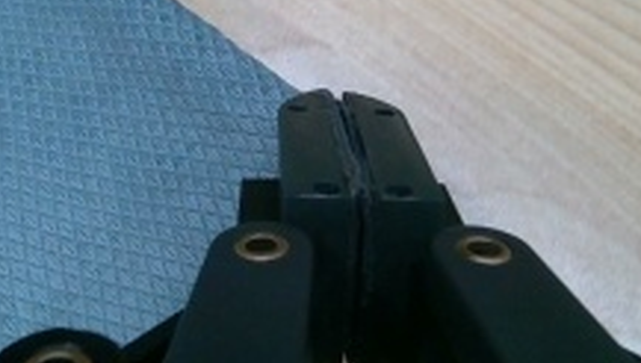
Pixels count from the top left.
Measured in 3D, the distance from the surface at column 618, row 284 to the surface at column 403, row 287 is 6.1 cm.
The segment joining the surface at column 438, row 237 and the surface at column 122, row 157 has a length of 5.8 cm.
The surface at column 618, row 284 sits 12.1 cm from the camera.
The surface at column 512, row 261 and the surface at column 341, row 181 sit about 2.2 cm from each other.
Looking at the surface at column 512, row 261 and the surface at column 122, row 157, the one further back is the surface at column 122, row 157.
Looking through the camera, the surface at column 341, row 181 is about 8.0 cm away.
